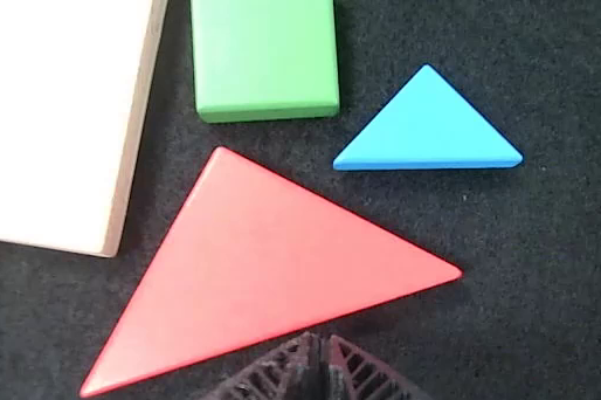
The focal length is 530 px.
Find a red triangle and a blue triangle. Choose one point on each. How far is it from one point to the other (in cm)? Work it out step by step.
Red triangle: pixel (262, 269), depth ~ 12.9 cm
Blue triangle: pixel (430, 128), depth ~ 13.1 cm
Difference across the image ~ 5.4 cm
Depth difference = 13.1 - 12.9 = 0.2 cm
Total distance = sqrt(difference across the image**2 + depth difference**2) = sqrt(5.4**2 + 0.2**2) = 5.4 cm
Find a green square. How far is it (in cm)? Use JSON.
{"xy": [266, 60], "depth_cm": 13.1}
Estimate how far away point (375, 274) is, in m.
0.130
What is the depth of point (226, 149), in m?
0.138
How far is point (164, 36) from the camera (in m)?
0.140
